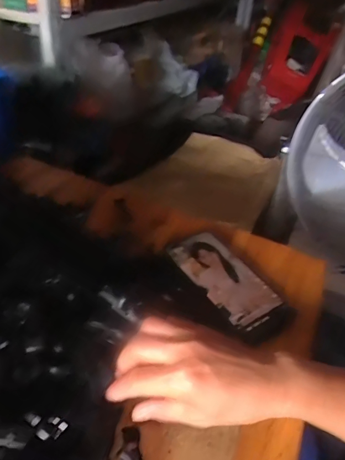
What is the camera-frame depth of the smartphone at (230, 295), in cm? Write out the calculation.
Edges: (184, 239), (278, 333)
Physical span across the line of sight ≈ 15.4 cm
Span in pixels = √((278 - 184)² + (333 - 239)²) = 133 px
Focal length ≈ 390 px
Distance = focal length · physical span / span in pixels = 390 · 15.4 / 133 = 45.2 cm
